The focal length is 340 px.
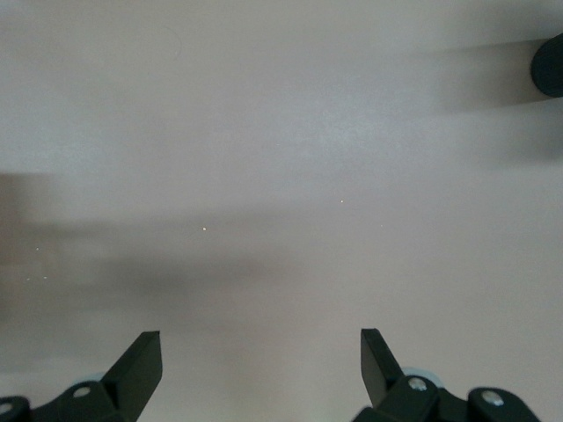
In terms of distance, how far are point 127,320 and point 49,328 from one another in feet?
0.505

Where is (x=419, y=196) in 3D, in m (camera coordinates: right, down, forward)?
(0.233, -0.027, 0.584)

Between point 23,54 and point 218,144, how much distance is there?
364mm

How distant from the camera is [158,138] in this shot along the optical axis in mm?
586

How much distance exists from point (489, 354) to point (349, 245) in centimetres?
33.2

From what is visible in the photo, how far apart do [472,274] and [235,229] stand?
42.8 cm

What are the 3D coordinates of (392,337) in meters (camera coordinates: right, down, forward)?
(0.200, 0.229, 0.620)

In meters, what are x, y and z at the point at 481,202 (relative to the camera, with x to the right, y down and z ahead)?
(0.341, -0.017, 0.582)

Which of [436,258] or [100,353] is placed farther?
[100,353]

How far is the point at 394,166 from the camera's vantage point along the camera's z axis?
1.900ft

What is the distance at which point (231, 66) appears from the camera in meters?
0.566

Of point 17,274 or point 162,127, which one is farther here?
point 17,274

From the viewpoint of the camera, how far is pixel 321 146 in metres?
0.579

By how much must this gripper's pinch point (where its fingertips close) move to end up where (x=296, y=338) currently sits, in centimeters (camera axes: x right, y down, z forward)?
(3.5, 17.4, 46.3)

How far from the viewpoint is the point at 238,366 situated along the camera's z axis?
63.8 cm

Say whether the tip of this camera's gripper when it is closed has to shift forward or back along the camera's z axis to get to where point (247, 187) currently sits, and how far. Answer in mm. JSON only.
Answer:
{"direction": "forward", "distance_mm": 428}

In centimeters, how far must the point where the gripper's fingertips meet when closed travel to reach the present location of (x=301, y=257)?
44.4

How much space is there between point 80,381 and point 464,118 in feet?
2.801

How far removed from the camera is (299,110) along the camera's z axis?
571mm

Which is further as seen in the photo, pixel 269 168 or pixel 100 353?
pixel 100 353

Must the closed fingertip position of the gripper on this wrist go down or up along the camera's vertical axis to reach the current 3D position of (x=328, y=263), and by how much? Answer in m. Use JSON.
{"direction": "down", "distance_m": 0.031}

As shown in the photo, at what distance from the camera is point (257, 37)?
1.832 ft

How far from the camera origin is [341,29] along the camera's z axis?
0.552 metres

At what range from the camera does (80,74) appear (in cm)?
57.5

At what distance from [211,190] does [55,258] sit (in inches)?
12.58
